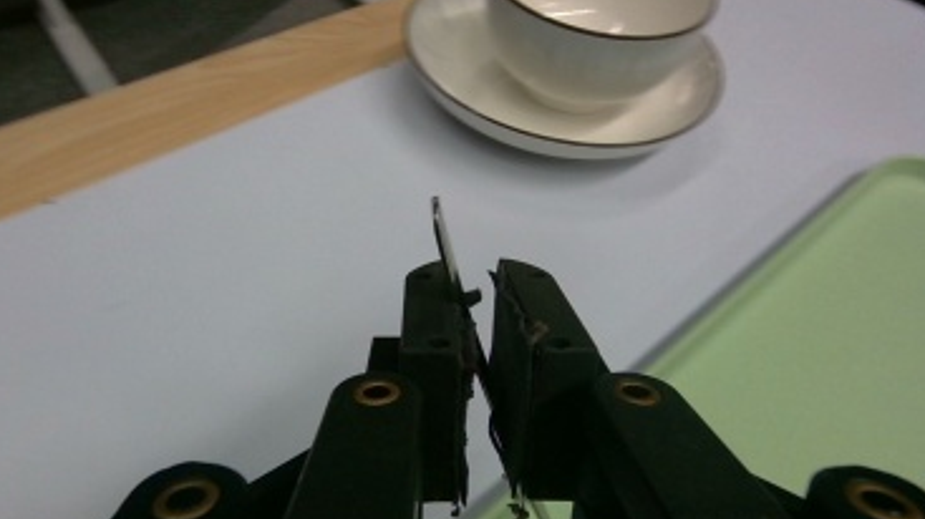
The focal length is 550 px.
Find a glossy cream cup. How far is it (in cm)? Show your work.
Location: (591, 44)
Edges: (495, 50), (694, 50)
Span in pixels = 694 - 495 = 199 px
Actual span ≈ 9.6 cm
Depth = focal length * actual span / span in pixels = 550 * 9.6 / 199 = 26.5 cm
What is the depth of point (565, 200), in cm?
28.3
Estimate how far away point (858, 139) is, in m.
0.331
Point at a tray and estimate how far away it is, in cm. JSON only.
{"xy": [807, 364], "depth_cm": 23.5}
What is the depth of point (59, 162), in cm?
29.9
